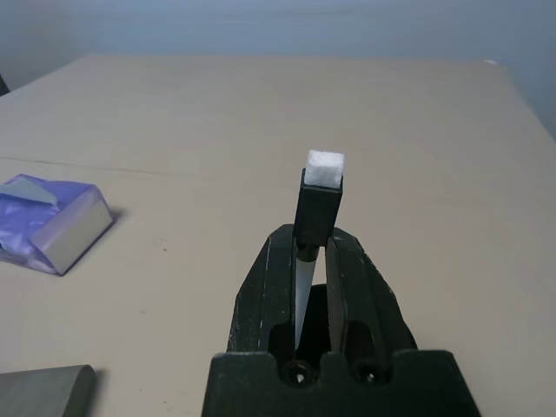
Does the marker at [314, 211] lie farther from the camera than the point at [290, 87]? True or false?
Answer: False.
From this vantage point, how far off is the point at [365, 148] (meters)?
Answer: 0.558 meters from the camera.
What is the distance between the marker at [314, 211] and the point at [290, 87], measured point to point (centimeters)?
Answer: I get 74.1 centimeters.
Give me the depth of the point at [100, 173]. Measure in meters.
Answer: The camera is 0.542 meters from the point at [100, 173].
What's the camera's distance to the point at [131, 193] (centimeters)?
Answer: 49.5 centimeters, roughly.
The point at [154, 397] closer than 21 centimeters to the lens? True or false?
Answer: False.
